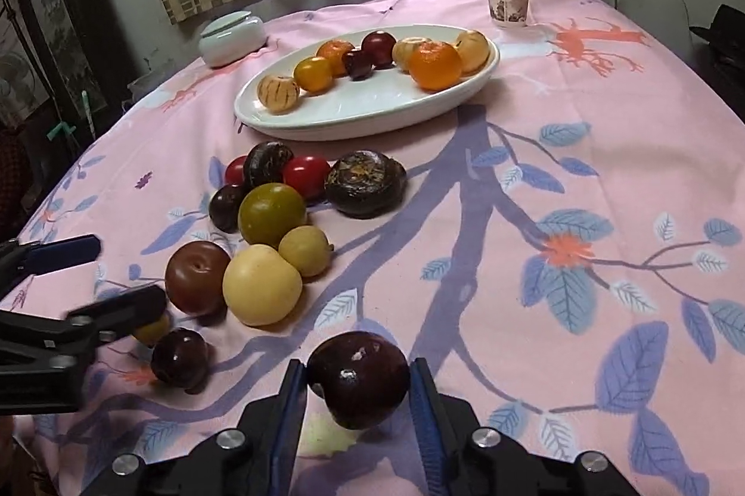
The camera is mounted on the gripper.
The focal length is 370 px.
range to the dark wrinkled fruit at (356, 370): 106 mm
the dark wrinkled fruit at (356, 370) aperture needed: 28 mm
